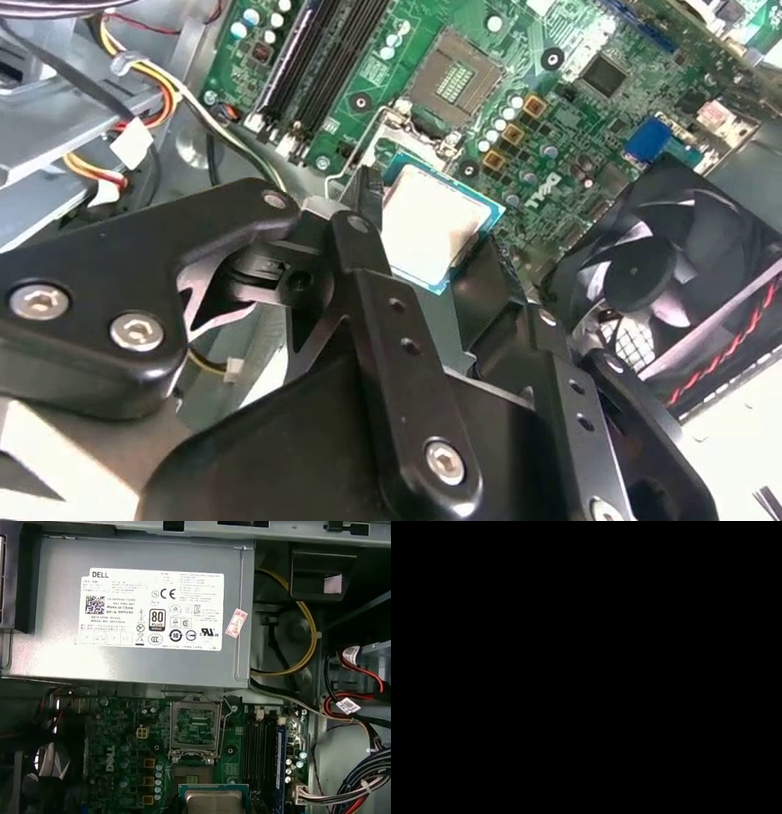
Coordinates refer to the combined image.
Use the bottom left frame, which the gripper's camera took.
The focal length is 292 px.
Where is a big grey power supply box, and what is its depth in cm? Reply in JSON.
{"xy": [131, 608], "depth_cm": 15.8}
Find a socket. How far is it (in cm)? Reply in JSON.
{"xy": [195, 771], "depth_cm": 30.1}
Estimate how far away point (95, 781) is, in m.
0.30
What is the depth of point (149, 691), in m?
0.30
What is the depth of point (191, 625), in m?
0.16
